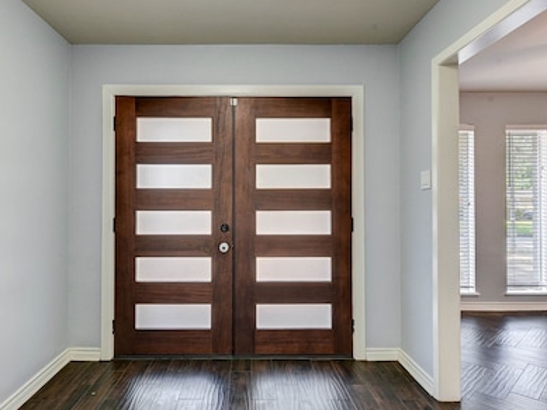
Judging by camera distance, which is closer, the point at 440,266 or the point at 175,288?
the point at 440,266

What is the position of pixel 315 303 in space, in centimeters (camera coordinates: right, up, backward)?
(35, -83, -384)

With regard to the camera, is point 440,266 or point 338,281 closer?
point 440,266

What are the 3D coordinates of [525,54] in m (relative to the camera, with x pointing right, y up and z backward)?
(2.28, 1.38, -4.27)

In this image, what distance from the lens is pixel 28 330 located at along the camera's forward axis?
2997mm

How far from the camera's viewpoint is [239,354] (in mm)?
3773

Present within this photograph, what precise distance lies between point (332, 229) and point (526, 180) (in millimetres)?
3278

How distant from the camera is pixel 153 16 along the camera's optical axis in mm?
3123

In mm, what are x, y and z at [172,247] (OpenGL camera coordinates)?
(-849, -357, -3750)

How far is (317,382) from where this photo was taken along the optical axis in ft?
10.8

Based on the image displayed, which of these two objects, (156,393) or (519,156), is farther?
(519,156)

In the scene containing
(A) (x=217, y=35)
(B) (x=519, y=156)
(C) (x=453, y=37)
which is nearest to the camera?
(C) (x=453, y=37)

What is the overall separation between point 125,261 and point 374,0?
2.71 metres

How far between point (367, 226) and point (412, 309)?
28.9 inches

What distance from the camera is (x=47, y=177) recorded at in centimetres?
325

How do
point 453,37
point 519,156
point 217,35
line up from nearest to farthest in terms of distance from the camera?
point 453,37 < point 217,35 < point 519,156

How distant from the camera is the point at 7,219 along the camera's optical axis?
269 cm

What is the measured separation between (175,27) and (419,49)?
181 cm

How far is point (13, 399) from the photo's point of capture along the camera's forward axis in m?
2.75

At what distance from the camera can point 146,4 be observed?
9.66 ft

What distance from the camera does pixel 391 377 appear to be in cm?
346

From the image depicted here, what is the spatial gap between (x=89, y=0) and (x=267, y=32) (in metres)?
1.31

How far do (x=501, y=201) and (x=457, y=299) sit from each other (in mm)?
3206
